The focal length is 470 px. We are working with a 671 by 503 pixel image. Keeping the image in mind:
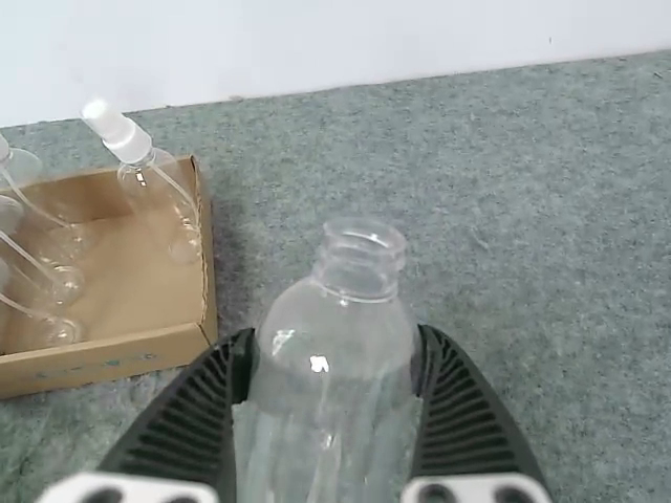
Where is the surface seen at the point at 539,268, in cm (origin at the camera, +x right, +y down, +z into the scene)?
(14.9, 1.2, 36.4)

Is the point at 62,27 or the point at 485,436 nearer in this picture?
the point at 485,436

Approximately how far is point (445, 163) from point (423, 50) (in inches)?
5.66

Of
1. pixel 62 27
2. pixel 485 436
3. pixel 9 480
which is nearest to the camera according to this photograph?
pixel 485 436

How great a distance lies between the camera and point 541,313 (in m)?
0.343

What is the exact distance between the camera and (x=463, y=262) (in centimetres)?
37.0

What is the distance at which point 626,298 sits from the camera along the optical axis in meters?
0.347

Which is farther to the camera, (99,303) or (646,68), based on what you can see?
(646,68)

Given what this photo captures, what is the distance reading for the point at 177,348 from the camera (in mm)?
313

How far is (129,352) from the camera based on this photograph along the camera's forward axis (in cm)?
30.2

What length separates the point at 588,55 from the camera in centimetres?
52.3

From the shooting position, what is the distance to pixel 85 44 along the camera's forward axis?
433 mm

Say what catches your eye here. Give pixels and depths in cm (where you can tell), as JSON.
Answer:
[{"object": "bottle", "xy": [336, 402]}, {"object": "cardboard box", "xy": [106, 362], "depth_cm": 30.4}]

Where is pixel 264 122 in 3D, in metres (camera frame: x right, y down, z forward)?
(-0.080, -0.130, 0.471)

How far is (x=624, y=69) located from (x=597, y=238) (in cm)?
23.4

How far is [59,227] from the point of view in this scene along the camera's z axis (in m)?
0.390

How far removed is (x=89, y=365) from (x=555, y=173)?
1.288 feet

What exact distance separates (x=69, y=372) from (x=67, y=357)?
0.82 inches
